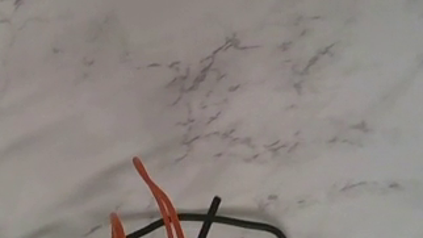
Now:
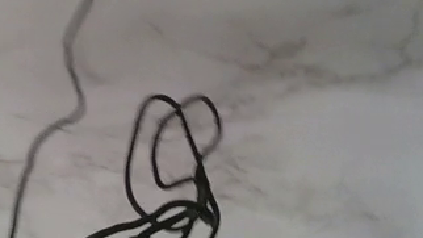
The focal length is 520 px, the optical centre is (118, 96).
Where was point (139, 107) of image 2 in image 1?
out of view
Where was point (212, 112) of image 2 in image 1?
out of view
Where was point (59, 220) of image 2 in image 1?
out of view
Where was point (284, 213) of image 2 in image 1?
out of view
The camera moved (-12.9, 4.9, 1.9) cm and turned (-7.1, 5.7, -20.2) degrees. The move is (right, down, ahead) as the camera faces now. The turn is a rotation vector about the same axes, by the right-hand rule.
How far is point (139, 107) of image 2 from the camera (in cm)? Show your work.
In image 1: out of view, so can't triangulate
Estimated depth ≈ 20.3 cm
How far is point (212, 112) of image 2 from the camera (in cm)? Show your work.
In image 1: out of view, so can't triangulate
Estimated depth ≈ 19.9 cm
